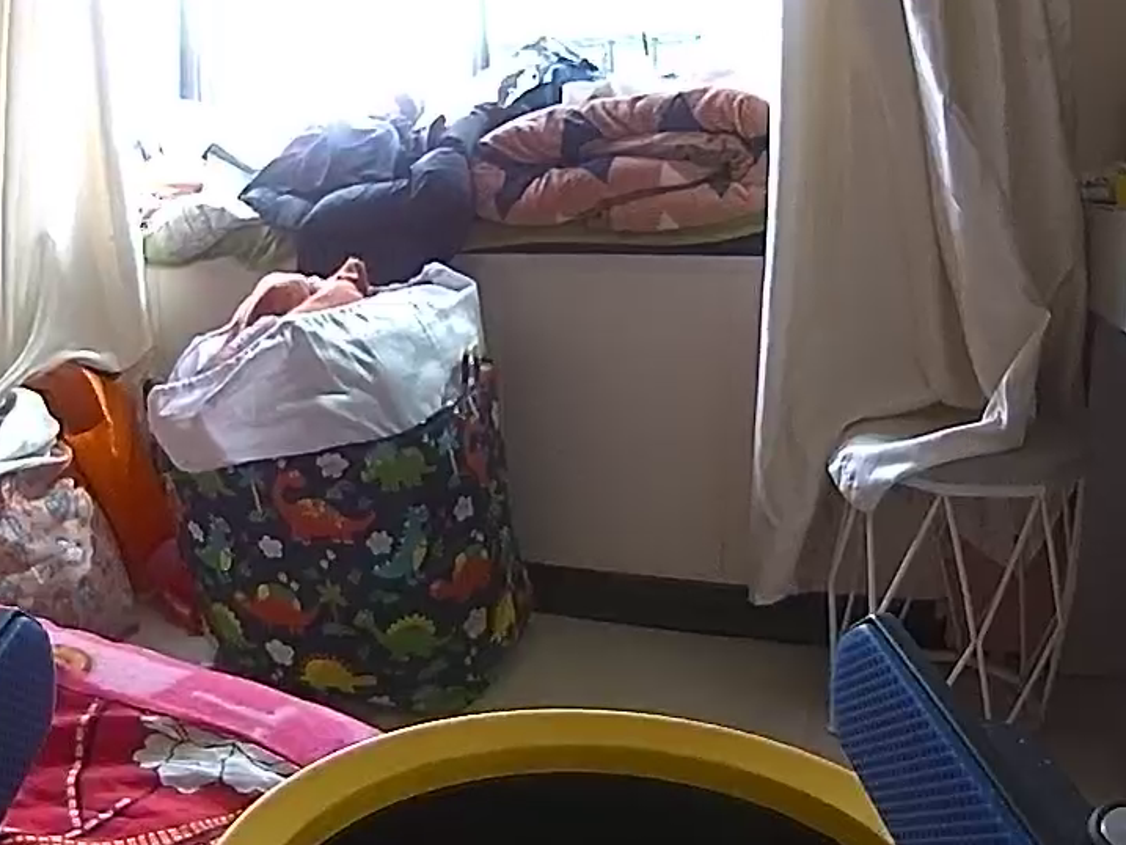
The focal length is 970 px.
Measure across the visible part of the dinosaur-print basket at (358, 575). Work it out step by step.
Actual span ≈ 50.7 cm
Edge pixels: (205, 617), (510, 521)
Apparent span = √((510 - 205)² + (617 - 521)²) = 320 px
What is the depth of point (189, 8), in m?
2.71
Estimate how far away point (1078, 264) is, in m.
1.09
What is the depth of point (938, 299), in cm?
119.1
